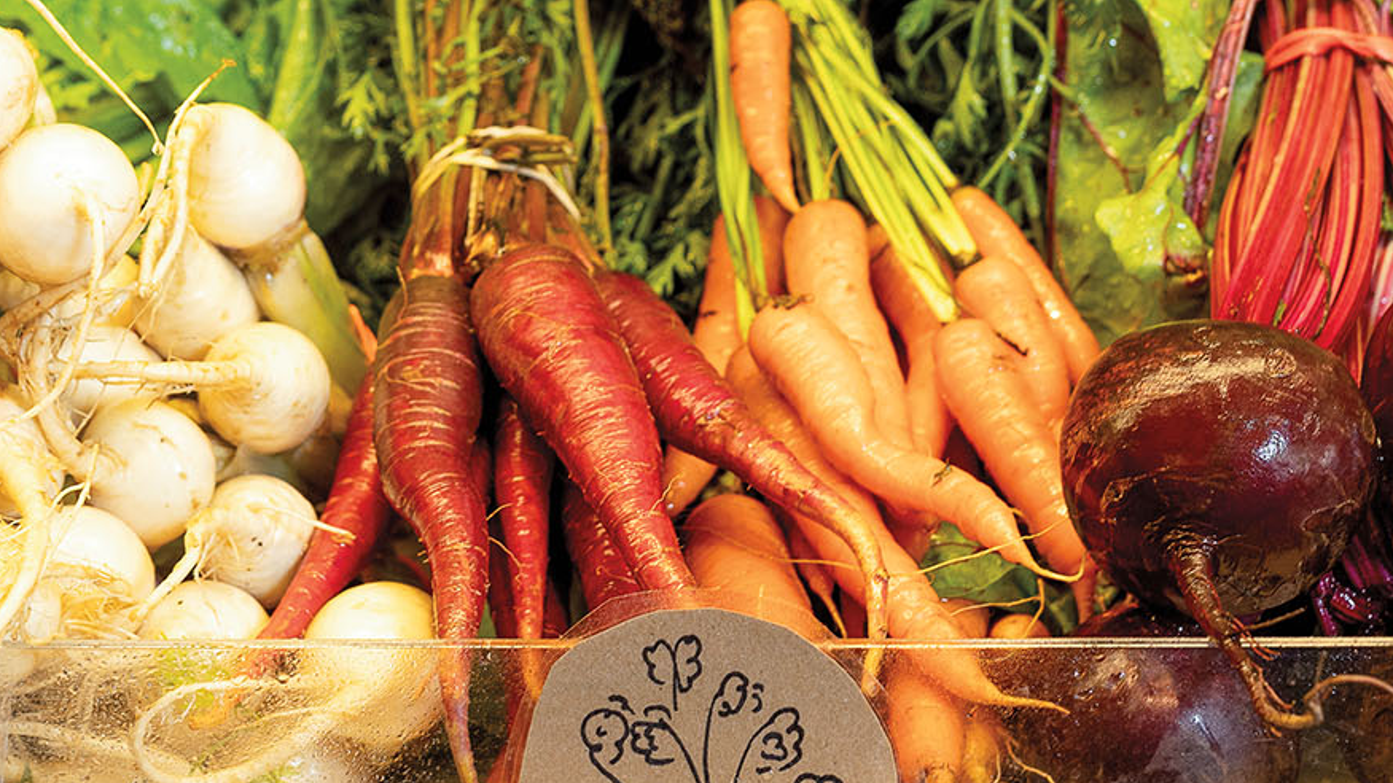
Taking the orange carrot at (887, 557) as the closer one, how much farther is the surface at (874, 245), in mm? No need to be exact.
127
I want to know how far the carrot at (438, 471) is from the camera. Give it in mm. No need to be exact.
681
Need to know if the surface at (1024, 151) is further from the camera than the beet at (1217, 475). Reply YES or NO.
YES
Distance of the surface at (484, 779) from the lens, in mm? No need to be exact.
602
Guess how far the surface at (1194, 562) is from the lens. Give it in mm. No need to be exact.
620
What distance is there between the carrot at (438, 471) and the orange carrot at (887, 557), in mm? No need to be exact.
126
